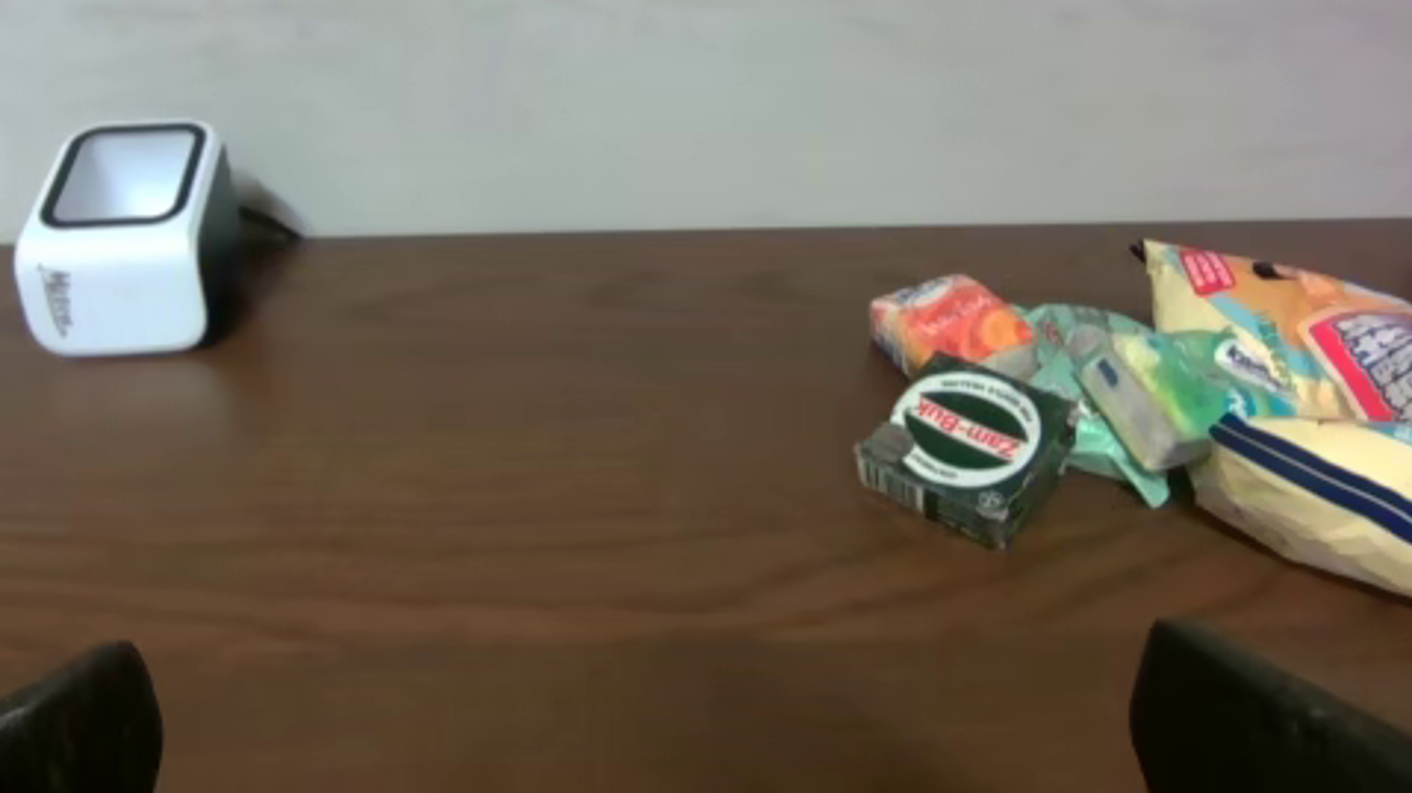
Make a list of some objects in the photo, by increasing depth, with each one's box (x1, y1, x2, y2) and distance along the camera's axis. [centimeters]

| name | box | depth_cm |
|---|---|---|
| dark green box | [855, 357, 1076, 548] | 36.5 |
| green plastic packet | [1026, 304, 1170, 507] | 43.4 |
| orange plastic packet | [870, 274, 1035, 380] | 44.3 |
| white cube device | [15, 121, 239, 357] | 46.5 |

